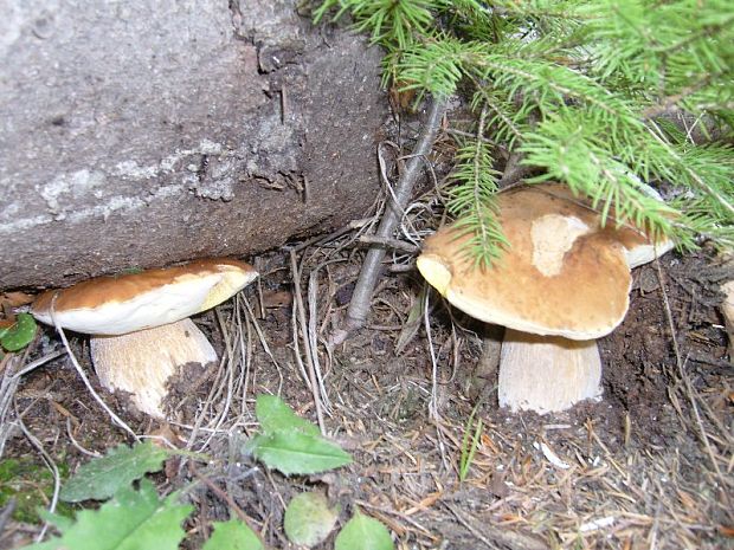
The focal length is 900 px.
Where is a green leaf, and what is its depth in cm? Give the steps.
Location: (114, 472)
Edge pixels: (60, 496), (168, 451)
Size in pixels = √((168 − 60)² + (496 − 451)²) = 117 px
Actual size ≈ 5.1 cm
Distance from the camera = focal length × actual size ÷ size in pixels = 900 × 5.1 ÷ 117 = 39.2 cm
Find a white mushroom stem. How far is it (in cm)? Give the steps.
Location: (149, 361)
Edge pixels: (97, 375), (210, 343)
Size in pixels = √((210 − 97)² + (375 − 343)²) = 117 px
Actual size ≈ 6.1 cm
Distance from the camera = focal length × actual size ÷ size in pixels = 900 × 6.1 ÷ 117 = 46.9 cm
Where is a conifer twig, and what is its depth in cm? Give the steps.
Location: (392, 220)
Edge pixels: (342, 338), (442, 99)
Size in pixels = √((442 − 342)² + (338 − 99)²) = 259 px
Actual size ≈ 13.9 cm
Distance from the camera = focal length × actual size ÷ size in pixels = 900 × 13.9 ÷ 259 = 48.3 cm
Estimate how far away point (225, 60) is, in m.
0.376
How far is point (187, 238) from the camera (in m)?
0.423
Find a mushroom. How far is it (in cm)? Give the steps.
Location: (543, 290)
Edge pixels: (534, 186), (555, 411)
Size in pixels = √((555 − 534)² + (411 − 186)²) = 226 px
Actual size ≈ 10.2 cm
Distance from the camera = focal length × actual size ÷ size in pixels = 900 × 10.2 ÷ 226 = 40.6 cm
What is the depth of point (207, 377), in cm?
47.8
